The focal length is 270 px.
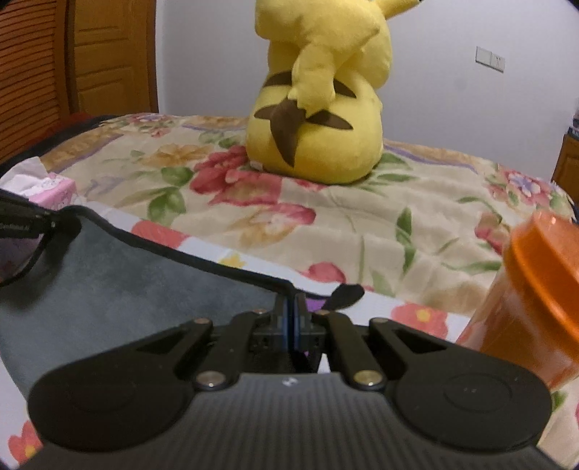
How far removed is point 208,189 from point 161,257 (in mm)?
199

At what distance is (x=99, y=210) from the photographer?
293mm

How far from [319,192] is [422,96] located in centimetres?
111.0

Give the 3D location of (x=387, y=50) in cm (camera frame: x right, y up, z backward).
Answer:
(16.4, 31.8, -35.2)

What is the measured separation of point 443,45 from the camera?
873 millimetres

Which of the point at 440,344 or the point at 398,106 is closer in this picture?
the point at 440,344

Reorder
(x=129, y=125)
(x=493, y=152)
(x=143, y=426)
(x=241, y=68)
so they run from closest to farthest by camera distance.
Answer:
(x=143, y=426)
(x=129, y=125)
(x=493, y=152)
(x=241, y=68)

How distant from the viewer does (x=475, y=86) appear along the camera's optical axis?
0.926 meters

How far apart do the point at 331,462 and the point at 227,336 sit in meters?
0.052

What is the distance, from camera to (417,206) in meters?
0.372

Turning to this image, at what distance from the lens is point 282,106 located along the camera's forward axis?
0.336m

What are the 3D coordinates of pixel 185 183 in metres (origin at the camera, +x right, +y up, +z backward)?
(-0.169, 0.086, -0.399)

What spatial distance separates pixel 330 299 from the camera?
202 millimetres

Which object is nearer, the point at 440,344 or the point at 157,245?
the point at 440,344

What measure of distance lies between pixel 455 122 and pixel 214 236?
133.6 cm

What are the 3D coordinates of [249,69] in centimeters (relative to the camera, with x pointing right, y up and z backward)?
(-23.2, 92.8, -126.3)

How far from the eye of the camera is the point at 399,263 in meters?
0.272

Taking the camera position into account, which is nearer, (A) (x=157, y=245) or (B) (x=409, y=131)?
(A) (x=157, y=245)

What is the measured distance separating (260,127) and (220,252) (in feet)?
0.765

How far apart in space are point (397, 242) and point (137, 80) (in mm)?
1757

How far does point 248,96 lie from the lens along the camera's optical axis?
4.468 feet

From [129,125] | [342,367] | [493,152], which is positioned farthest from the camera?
[493,152]

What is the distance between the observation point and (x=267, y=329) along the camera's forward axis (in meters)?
0.093
